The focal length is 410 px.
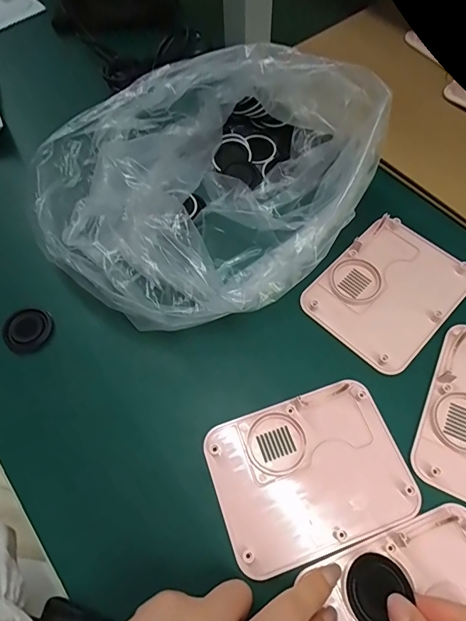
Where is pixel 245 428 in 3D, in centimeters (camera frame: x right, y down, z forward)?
(0.9, 8.4, 29.4)

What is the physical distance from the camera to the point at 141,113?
36.8cm

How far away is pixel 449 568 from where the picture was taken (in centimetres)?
25.1

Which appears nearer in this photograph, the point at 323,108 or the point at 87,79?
the point at 323,108

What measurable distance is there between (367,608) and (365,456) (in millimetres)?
86

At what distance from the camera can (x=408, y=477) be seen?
0.28m

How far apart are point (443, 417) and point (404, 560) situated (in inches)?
3.88

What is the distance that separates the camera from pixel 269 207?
0.36m

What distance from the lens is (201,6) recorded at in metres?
0.56

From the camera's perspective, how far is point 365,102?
310 millimetres

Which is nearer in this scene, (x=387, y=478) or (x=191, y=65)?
(x=387, y=478)

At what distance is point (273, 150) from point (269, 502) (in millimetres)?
324

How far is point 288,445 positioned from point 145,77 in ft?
1.05

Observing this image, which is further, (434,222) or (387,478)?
(434,222)

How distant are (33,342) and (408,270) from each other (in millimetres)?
314

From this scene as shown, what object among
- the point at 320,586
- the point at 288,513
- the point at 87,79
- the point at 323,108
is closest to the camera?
the point at 320,586

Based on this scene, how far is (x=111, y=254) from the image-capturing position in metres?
0.31

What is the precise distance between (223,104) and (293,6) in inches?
7.39

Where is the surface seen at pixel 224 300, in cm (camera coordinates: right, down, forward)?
(-0.7, -0.7, 30.2)

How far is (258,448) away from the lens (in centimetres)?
28.9

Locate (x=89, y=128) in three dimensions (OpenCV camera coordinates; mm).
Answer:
(-128, -163, 368)

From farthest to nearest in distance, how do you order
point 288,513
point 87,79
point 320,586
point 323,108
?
point 87,79
point 323,108
point 288,513
point 320,586

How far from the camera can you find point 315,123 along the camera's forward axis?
37.2 centimetres
